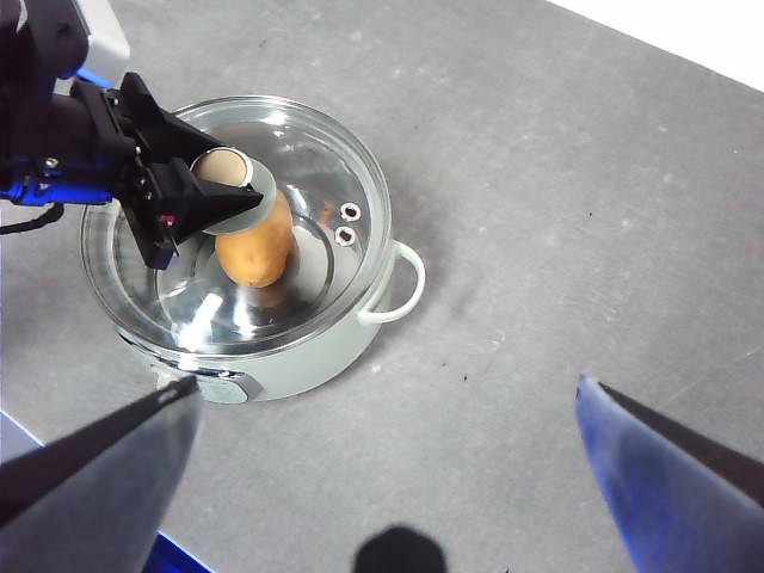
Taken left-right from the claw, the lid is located 19 cm left.
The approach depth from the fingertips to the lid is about 34 cm.
